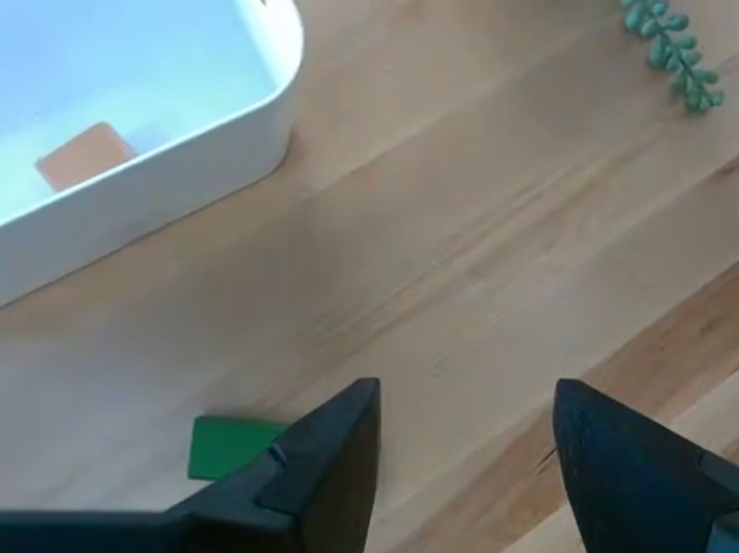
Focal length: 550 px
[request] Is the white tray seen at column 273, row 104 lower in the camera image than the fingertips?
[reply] no
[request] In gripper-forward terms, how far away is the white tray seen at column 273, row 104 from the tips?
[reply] 0.078 meters
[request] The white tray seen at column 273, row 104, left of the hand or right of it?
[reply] left
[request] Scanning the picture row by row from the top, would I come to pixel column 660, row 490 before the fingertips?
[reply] no
